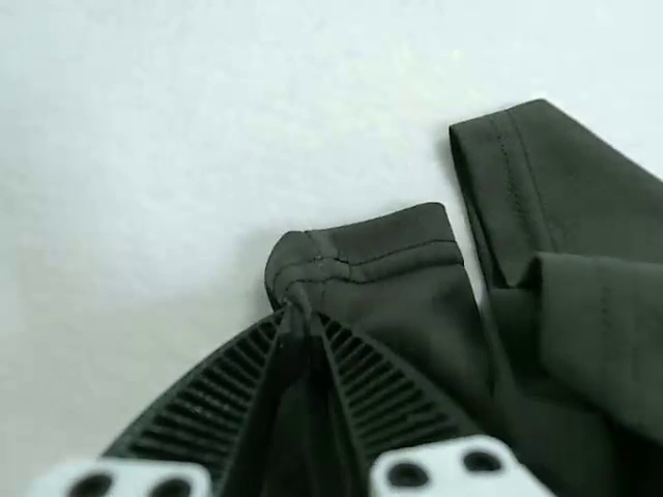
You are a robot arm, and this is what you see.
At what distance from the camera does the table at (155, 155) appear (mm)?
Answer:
That's 164 mm.
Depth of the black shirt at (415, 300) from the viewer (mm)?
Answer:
Roughly 143 mm from the viewpoint.
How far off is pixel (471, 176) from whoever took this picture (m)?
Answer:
It's 0.151 m away.
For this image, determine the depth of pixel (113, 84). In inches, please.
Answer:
Its depth is about 6.6 in.
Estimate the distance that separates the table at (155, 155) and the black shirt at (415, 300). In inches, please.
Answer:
~4.0 in
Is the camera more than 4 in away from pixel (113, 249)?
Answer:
Yes.
